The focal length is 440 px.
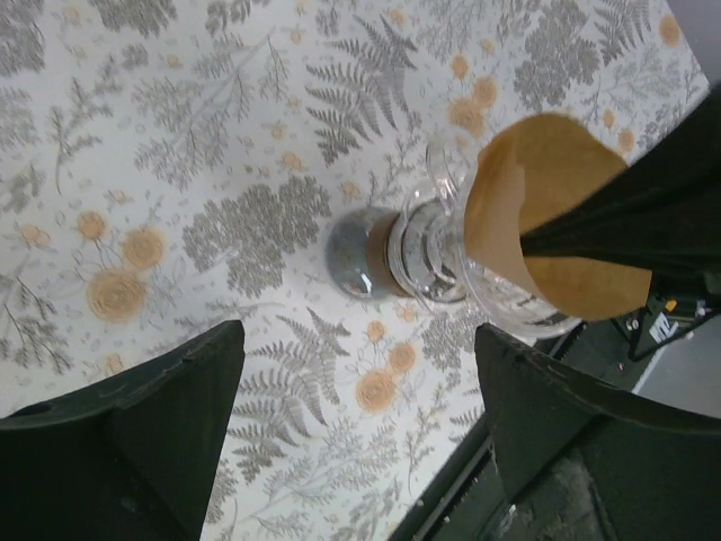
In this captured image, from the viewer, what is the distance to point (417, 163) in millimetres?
436

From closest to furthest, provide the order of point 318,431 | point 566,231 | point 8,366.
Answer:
1. point 566,231
2. point 8,366
3. point 318,431

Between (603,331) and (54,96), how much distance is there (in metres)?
0.597

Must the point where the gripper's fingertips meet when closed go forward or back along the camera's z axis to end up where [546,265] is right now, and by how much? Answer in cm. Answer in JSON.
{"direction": "forward", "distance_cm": 6.1}

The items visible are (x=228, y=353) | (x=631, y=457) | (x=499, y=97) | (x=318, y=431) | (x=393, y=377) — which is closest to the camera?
(x=631, y=457)

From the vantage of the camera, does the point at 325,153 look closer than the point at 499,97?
Yes

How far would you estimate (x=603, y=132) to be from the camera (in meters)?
0.537

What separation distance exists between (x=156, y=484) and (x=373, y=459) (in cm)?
36.2

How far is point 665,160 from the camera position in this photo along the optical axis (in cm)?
15.2

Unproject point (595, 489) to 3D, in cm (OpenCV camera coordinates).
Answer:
(3.8, 3.5, 7.1)

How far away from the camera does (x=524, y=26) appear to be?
488mm

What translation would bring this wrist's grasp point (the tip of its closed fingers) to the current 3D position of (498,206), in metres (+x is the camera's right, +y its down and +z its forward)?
(0.060, -0.048, 0.037)

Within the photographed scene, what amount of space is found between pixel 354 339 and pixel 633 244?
10.91 inches

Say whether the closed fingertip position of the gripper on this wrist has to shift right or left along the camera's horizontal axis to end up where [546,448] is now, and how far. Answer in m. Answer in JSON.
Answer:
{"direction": "right", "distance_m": 0.040}

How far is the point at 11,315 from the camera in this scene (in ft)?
1.015

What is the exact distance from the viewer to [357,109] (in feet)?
1.347

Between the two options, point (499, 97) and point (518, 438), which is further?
point (499, 97)

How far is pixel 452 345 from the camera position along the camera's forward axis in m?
0.452

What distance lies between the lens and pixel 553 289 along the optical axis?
19.9 centimetres

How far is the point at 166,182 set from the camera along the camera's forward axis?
348 millimetres

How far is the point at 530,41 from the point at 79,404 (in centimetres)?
55.7

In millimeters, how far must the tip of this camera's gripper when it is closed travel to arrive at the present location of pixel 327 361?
260

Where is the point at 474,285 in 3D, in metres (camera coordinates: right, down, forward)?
(0.054, 0.005, 0.209)

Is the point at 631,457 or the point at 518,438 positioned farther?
the point at 518,438

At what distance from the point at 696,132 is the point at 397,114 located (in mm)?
317

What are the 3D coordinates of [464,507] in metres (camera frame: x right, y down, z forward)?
(0.108, 0.246, 0.460)
